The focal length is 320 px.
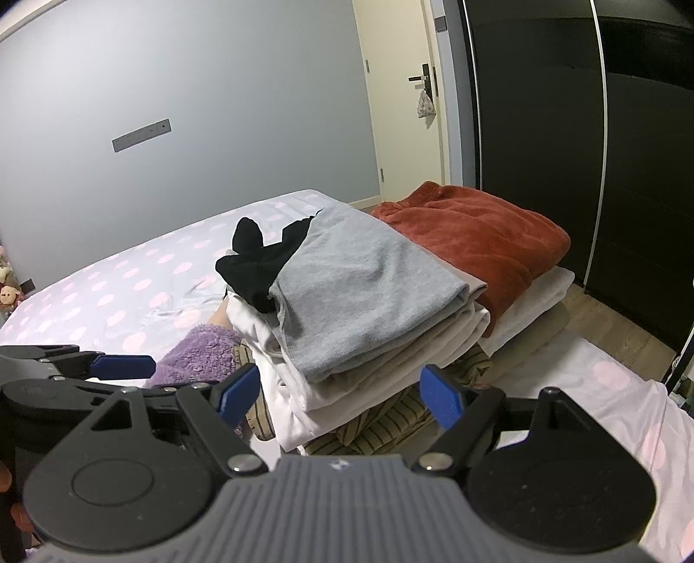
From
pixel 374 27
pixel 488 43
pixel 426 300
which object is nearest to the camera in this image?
pixel 426 300

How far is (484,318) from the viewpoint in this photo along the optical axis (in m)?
0.344

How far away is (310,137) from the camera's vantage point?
2.065 metres

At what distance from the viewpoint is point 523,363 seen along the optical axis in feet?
1.544

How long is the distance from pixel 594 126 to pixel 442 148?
0.906m

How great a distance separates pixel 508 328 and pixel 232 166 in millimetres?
1998

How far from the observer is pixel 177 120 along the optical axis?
1679 millimetres

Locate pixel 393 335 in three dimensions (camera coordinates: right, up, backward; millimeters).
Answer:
(51, -43, -324)

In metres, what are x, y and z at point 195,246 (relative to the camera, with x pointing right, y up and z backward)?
(-0.522, 0.164, -1.081)

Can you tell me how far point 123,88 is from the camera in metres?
1.420

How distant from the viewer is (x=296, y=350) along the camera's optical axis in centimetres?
32.5

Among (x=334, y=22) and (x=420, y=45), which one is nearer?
(x=420, y=45)

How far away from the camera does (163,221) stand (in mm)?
1900

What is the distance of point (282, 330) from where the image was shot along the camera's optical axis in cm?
33.1

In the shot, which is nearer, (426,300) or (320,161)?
(426,300)

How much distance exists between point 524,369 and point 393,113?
1.919m

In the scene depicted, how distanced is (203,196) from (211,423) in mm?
2177
